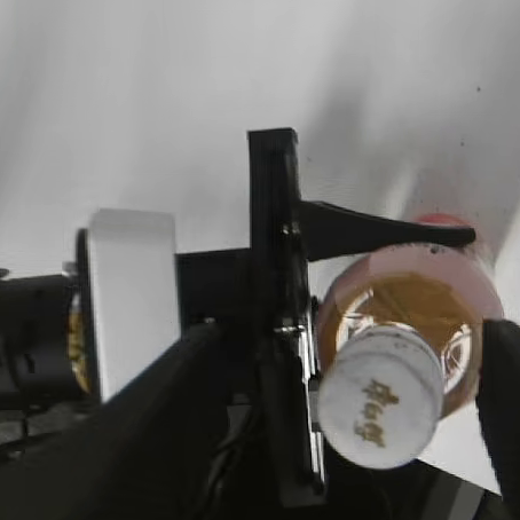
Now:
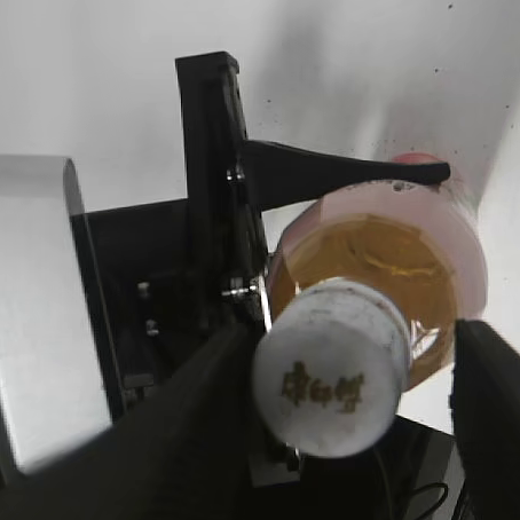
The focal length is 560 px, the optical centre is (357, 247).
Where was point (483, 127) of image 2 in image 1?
[503, 194]
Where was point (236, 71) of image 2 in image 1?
[296, 142]
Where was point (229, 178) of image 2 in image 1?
[286, 232]
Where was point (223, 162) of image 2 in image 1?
[280, 217]
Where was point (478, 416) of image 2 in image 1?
on the gripper
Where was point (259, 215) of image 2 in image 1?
[305, 264]
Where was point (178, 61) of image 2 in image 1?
[249, 133]
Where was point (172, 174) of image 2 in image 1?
[217, 219]
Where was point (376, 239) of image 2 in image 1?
[414, 294]
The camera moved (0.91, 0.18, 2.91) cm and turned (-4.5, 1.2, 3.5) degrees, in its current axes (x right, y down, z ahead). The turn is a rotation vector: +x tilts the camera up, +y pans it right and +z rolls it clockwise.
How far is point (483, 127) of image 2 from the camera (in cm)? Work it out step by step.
Same point in image 1: (503, 194)
Lens distortion: small
With the camera's turn undone = (503, 194) rotated by (4.5, -1.2, -3.5) degrees = (487, 141)
Parallax in y = 141 − 127 = 14 px
Pixels from centre = 141 − 247 = -106 px
Depth = (focal length × move down − pixels from centre × move ahead) / parallax = (560 × 0.18 − (-106) × 2.91) / 14 = (100.8 − (-308.46)) / 14 = 409.26 / 14 = 29.2 cm
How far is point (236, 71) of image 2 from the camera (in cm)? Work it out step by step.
Same point in image 1: (296, 142)
Lens distortion: small
With the camera's turn undone = (296, 142) rotated by (4.5, -1.2, -3.5) degrees = (275, 100)
Parallax in x = 275 − 236 = 39 px
Pixels from centre = 275 − 357 = -82 px
Depth = (focal length × move right − pixels from centre × move ahead) / parallax = (560 × 0.91 − (-82) × 2.91) / 39 = (509.6 − (-238.62)) / 39 = 748.22 / 39 = 19.2 cm
